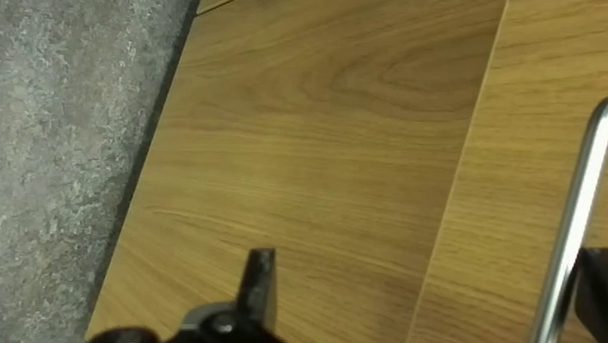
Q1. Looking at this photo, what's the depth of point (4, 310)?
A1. 30.9in

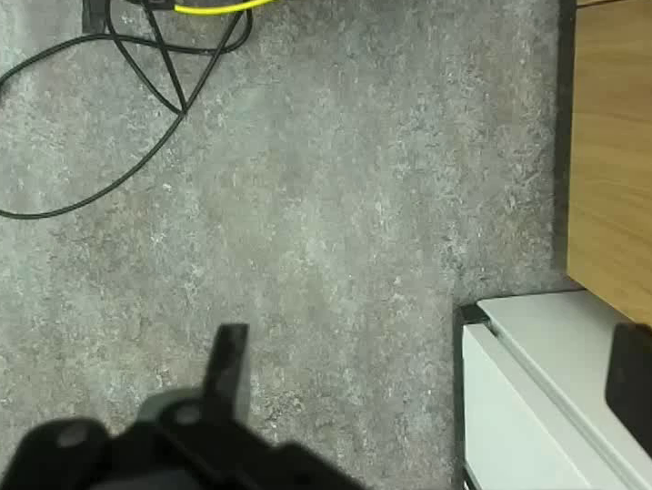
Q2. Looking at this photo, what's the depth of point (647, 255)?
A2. 37.1in

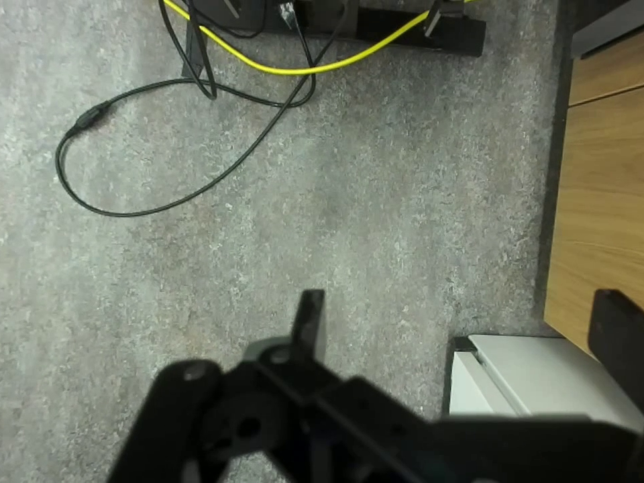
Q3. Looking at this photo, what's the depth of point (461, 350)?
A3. 44.7in

